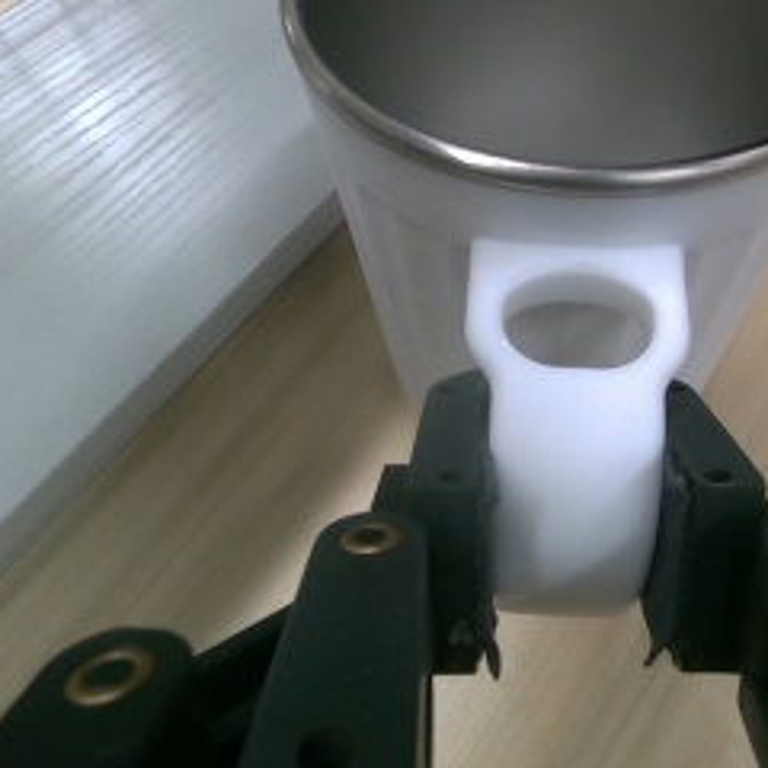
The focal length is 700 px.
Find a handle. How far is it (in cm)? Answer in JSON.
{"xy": [574, 513], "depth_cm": 8.0}
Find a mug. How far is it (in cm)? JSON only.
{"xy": [587, 276], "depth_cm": 9.2}
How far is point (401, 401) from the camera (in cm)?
17.7
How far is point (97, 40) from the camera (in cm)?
23.0
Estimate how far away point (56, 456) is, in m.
0.155
